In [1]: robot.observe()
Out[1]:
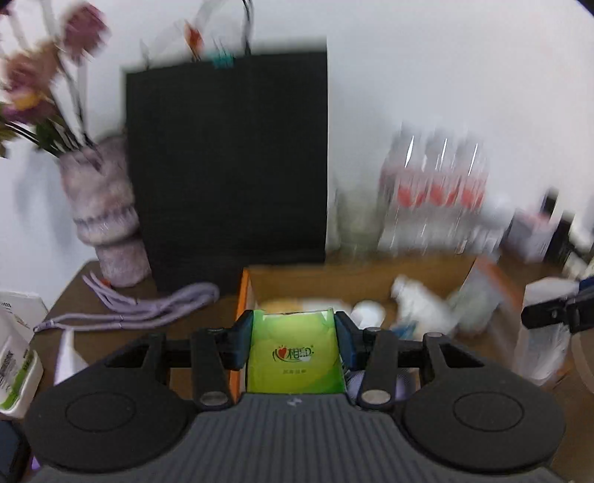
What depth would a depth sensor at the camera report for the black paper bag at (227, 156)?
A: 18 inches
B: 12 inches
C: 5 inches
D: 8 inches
B: 12 inches
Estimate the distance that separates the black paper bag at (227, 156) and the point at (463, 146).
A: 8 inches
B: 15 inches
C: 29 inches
B: 15 inches
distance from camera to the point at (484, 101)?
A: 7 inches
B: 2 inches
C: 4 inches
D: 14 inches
D: 14 inches
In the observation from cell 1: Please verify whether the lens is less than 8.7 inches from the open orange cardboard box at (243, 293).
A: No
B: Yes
A: No
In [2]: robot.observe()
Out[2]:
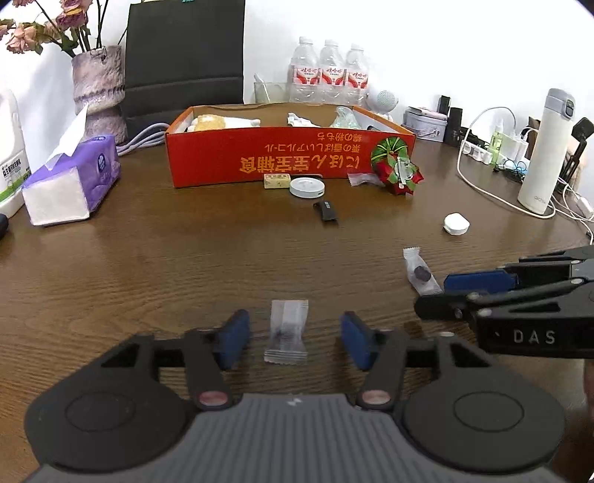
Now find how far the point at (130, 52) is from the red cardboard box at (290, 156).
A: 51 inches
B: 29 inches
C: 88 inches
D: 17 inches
D: 17 inches
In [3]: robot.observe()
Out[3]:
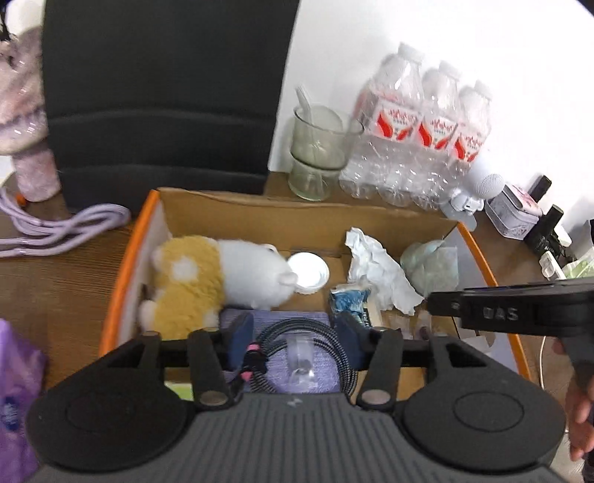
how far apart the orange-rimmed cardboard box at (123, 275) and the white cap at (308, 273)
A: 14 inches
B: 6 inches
B: 6 inches
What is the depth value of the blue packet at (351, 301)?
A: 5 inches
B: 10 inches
B: 10 inches
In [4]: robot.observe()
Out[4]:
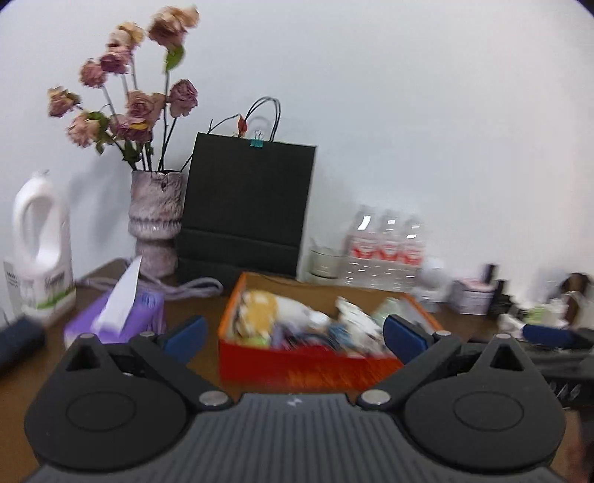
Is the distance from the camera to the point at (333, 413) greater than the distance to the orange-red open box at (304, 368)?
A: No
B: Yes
A: No
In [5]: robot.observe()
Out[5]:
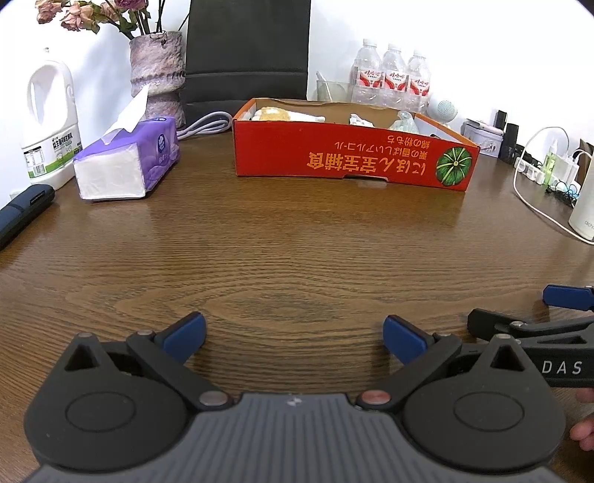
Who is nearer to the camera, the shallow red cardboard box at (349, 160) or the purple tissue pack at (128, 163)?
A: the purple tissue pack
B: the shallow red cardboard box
A: the purple tissue pack
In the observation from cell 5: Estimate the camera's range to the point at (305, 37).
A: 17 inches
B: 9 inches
A: 17 inches
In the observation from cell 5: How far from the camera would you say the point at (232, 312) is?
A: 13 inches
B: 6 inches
B: 6 inches
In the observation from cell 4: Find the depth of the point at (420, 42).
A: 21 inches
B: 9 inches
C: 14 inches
A: 21 inches
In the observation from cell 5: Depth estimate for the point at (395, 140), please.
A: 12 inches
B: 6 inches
A: 12 inches
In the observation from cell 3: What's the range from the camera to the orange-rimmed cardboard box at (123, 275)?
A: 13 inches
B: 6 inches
B: 6 inches
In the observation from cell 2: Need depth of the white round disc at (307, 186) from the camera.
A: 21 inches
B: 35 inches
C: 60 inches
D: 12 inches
D: 12 inches
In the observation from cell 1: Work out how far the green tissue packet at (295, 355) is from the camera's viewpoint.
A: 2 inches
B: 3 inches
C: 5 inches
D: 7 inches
C: 5 inches
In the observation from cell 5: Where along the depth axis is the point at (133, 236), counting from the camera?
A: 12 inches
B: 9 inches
B: 9 inches
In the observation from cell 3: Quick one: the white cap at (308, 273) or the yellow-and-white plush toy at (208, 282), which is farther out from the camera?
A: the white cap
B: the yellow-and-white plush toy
A: the white cap
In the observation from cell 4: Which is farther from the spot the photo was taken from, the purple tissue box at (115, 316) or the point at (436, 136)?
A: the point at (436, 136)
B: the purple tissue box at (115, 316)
A: the point at (436, 136)
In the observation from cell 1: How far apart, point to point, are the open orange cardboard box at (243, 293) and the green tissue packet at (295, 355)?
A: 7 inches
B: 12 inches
A: 7 inches
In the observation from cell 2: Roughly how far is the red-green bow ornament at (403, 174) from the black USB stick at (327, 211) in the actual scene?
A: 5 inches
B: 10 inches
A: 5 inches
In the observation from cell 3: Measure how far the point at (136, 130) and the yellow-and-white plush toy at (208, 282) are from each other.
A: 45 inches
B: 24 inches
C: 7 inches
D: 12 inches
C: 7 inches
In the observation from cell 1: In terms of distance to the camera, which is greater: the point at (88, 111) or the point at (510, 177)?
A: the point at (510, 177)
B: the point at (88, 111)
A: the point at (510, 177)
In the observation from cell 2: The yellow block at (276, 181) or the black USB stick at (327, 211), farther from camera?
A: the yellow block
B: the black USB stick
A: the yellow block
